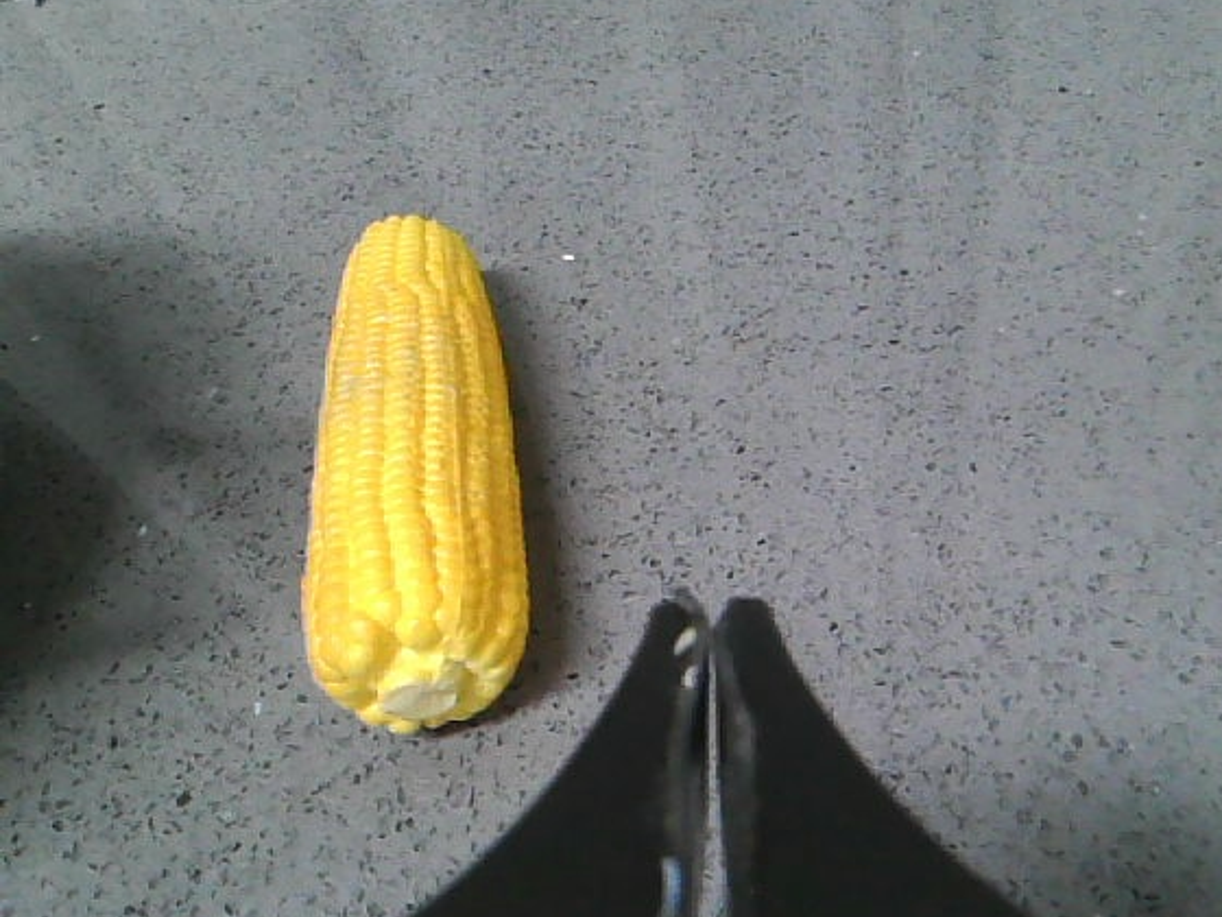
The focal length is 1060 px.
Determine the physical width of the corn at (415, 590). Answer: 1.9 inches.
How far away does the corn at (415, 590) sit from the point where this was shot? Answer: 9.0 inches.
